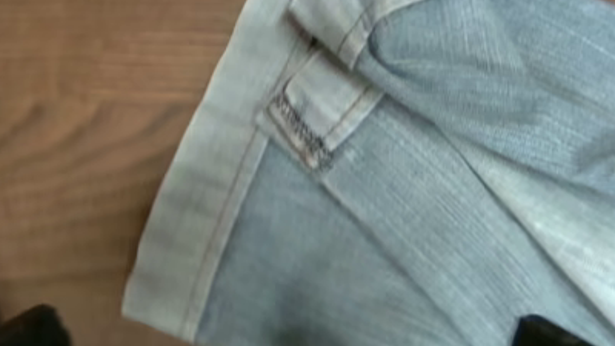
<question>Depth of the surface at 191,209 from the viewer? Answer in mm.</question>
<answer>Close to 225 millimeters.</answer>
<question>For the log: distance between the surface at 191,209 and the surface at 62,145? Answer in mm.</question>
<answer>Around 66 millimeters, point to point.</answer>
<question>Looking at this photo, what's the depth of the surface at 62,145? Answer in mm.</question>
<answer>Roughly 223 millimeters.</answer>
